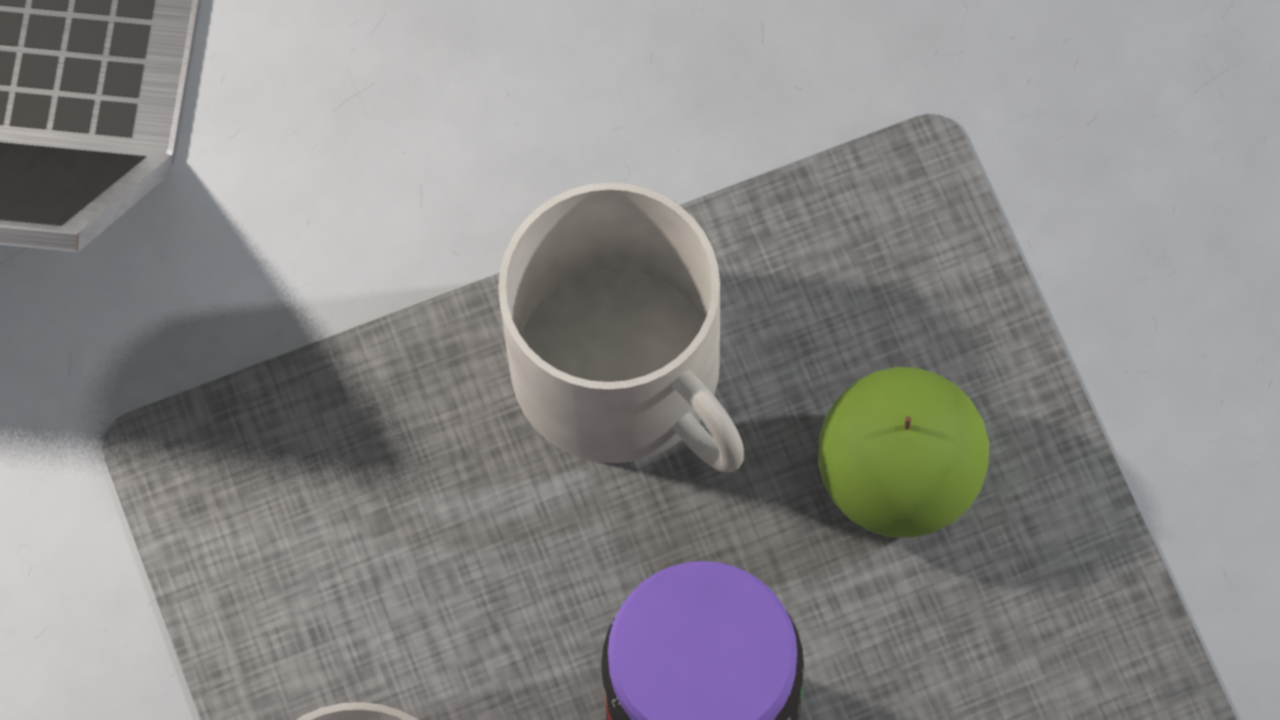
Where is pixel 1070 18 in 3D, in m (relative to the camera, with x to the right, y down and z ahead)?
(0.191, -0.151, 1.685)

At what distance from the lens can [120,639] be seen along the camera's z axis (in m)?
1.595

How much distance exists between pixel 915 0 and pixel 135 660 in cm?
45.0

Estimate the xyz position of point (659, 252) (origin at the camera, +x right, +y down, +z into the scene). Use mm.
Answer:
(8, -46, 1610)

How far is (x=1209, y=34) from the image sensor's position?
168.1cm

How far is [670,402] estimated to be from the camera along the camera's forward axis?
5.134 ft

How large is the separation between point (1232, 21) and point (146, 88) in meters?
0.480

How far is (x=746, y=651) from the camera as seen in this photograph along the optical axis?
1.450m

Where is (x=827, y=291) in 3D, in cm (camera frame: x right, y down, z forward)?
(8.1, -3.0, 164.1)

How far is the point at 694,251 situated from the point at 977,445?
0.464ft

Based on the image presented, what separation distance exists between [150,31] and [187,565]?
244 millimetres

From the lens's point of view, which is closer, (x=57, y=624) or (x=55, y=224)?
(x=55, y=224)

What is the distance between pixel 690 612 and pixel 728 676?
1.15 inches

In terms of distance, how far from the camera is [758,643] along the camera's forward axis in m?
1.451

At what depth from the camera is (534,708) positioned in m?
1.580

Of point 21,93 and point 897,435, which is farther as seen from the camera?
point 21,93

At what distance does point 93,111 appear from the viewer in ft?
5.463

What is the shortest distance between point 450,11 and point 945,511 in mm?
329

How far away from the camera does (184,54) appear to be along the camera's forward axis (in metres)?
1.674

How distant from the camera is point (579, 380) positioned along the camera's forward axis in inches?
60.20
